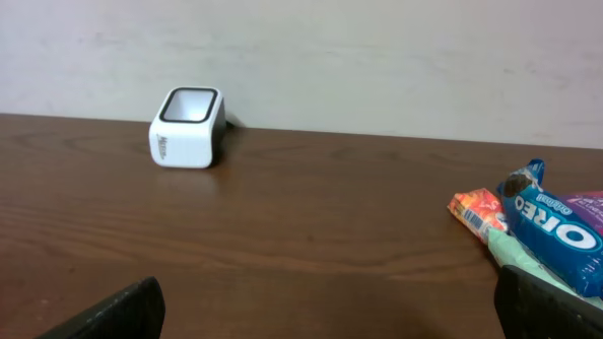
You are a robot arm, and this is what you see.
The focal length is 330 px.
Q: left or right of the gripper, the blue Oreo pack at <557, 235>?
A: Right.
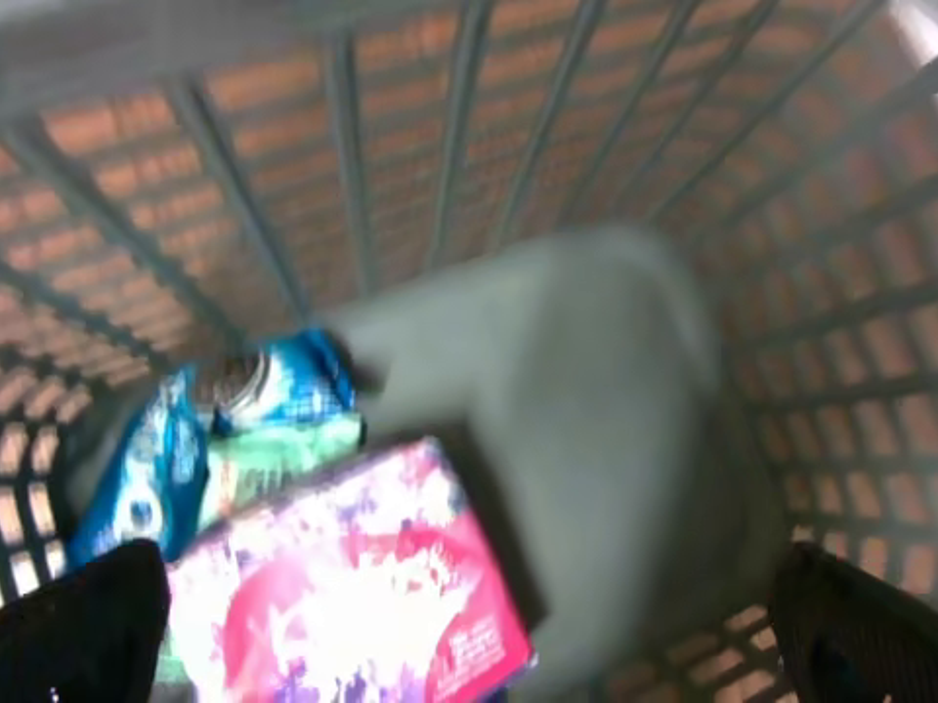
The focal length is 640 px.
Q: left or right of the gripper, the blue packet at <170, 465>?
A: Left.
